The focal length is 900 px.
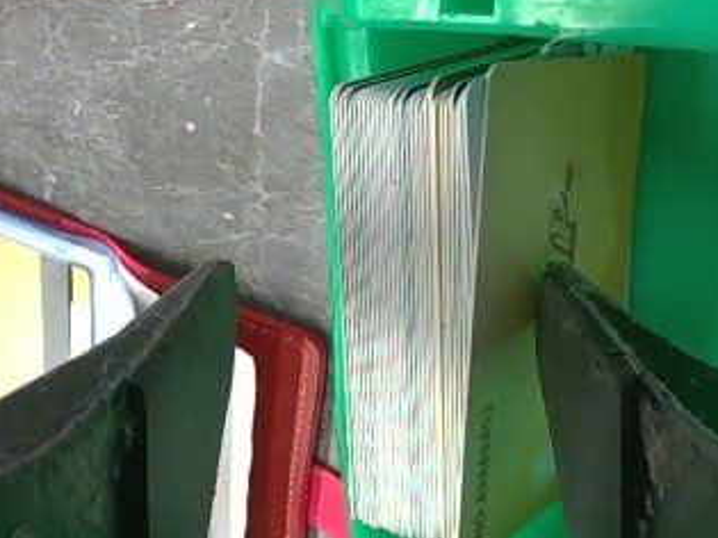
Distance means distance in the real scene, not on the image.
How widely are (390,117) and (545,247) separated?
0.116 feet

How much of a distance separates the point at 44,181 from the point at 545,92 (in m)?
0.194

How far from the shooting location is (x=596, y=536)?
0.111 metres

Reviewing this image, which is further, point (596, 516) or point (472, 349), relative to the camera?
point (472, 349)

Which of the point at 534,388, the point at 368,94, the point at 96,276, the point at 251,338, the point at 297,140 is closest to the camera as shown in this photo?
the point at 368,94

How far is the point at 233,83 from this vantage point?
0.227 meters

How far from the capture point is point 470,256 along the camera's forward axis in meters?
0.132

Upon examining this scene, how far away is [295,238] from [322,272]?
11 millimetres

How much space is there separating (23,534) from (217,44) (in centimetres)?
17.4

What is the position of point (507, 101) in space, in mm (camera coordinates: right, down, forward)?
(22, -25, 129)

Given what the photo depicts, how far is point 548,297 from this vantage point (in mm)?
138

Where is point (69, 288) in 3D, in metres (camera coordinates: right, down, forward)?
(-0.087, 0.005, 0.276)

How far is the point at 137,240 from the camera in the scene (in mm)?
268

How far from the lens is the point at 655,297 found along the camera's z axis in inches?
7.14

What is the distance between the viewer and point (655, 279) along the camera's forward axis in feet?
0.591

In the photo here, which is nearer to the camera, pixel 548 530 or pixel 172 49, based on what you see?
pixel 548 530

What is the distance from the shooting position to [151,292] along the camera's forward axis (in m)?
0.262

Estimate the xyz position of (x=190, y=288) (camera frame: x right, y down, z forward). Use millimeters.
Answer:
(-24, 3, 132)

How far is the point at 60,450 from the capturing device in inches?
3.10

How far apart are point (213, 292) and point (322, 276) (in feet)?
0.327

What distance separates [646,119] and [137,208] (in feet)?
0.501

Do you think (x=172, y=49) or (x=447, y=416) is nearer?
(x=447, y=416)

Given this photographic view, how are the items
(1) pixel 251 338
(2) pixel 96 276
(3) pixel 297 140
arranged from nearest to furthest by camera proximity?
(3) pixel 297 140, (1) pixel 251 338, (2) pixel 96 276
